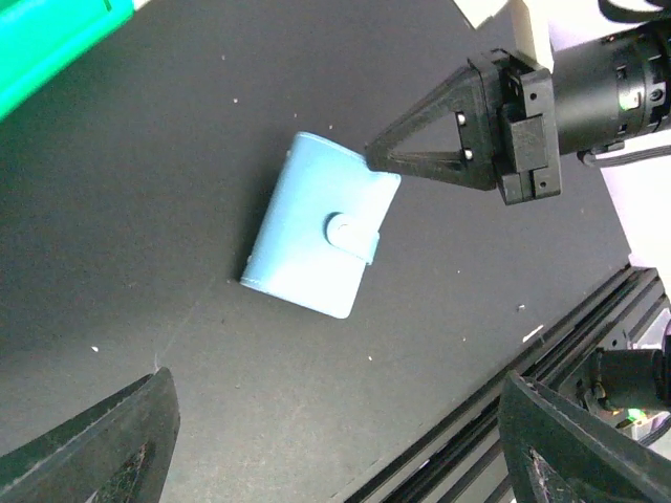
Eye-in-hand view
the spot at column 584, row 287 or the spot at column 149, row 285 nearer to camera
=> the spot at column 149, row 285
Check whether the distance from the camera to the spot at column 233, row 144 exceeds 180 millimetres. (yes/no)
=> yes
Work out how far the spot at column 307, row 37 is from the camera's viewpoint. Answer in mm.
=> 330 millimetres
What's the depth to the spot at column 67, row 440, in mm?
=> 62 millimetres
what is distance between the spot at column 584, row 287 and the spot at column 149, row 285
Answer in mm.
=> 497 millimetres
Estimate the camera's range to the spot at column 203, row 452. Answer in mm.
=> 218 millimetres
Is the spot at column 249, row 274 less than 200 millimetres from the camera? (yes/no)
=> no
